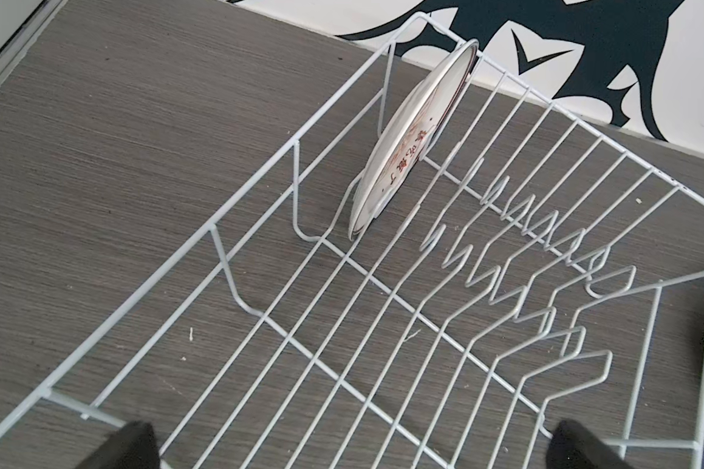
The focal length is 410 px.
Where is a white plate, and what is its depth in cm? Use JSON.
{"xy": [431, 101], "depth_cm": 27.3}
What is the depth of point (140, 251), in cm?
34.9
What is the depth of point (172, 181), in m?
0.387
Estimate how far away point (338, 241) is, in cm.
39.2
